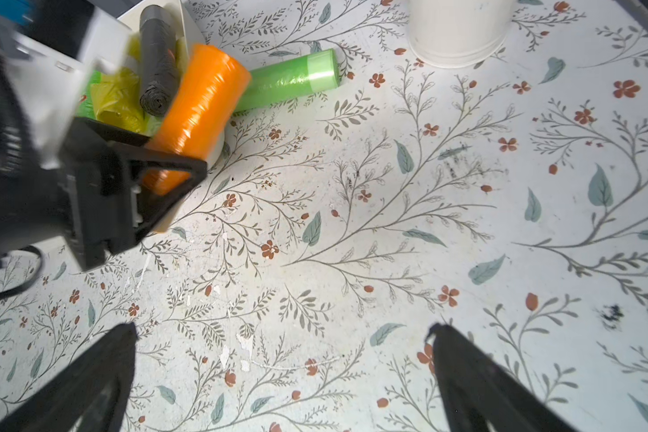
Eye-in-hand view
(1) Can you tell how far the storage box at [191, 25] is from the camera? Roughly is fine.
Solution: 39 centimetres
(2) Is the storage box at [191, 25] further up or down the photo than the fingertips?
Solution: up
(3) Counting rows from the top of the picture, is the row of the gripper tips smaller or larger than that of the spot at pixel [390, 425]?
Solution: smaller
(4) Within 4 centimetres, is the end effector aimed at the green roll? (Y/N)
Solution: Y
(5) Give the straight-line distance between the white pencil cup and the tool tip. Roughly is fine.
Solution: 27 centimetres
